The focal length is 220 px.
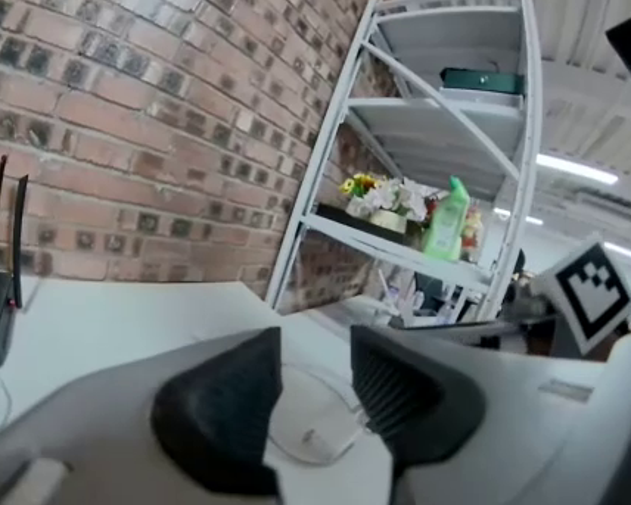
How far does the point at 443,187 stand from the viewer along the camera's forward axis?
1195 millimetres

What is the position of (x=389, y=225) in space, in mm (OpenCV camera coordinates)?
(223, -76, 643)

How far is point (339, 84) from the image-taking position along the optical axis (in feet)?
1.954

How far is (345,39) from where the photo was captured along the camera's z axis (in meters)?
0.576

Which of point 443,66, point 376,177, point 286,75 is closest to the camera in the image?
point 286,75

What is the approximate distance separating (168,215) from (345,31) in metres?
0.851

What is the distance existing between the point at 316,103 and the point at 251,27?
309 millimetres

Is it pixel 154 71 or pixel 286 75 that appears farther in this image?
pixel 286 75

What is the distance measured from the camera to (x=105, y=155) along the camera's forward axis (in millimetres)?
288

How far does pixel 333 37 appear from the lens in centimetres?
54.0

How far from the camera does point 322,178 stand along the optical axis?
2.564 ft

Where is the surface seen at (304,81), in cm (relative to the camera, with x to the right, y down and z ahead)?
(-2.9, -51.4, 54.7)

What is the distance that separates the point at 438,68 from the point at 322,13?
0.574 m

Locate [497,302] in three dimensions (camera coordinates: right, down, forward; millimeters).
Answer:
(360, 110, 376)

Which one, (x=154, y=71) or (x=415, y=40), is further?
(x=415, y=40)

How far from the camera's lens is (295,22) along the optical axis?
427mm

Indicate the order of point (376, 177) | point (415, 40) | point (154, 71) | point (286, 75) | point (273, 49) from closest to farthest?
point (154, 71), point (273, 49), point (286, 75), point (415, 40), point (376, 177)

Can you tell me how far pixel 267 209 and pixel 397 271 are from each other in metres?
1.542

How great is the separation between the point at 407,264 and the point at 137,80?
683 mm

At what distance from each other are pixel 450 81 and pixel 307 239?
2.344 ft

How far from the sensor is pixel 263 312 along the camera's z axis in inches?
21.84

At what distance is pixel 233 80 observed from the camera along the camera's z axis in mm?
404

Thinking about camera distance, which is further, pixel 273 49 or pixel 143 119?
pixel 273 49
